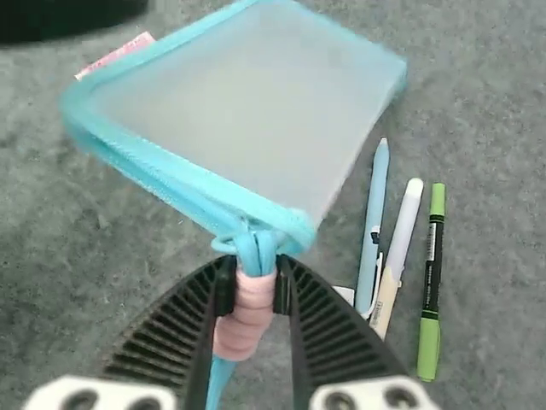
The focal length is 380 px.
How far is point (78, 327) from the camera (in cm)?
24.8
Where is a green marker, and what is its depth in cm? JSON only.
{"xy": [430, 274], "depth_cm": 27.4}
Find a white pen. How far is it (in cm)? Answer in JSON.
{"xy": [399, 248], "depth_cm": 27.4}
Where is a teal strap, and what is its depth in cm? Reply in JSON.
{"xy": [253, 248], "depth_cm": 12.9}
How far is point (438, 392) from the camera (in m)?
0.264
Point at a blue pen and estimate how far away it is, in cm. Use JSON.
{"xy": [374, 223], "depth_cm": 27.7}
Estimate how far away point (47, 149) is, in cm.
26.7
